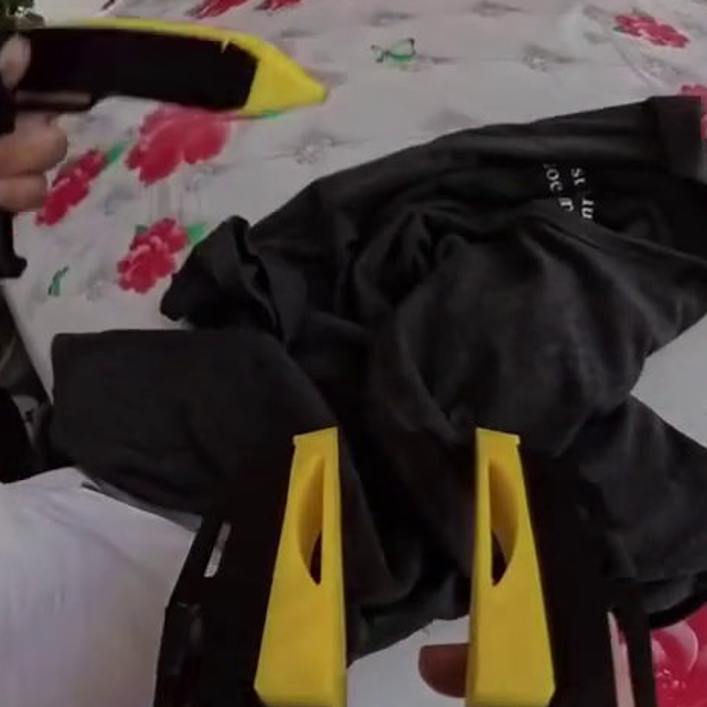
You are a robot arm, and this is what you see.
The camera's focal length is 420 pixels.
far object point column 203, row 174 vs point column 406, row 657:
Point column 203, row 174
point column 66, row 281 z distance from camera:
44.1 centimetres
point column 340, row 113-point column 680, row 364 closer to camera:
Point column 680, row 364
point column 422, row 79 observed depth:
39.3 centimetres
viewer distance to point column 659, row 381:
22.9 centimetres
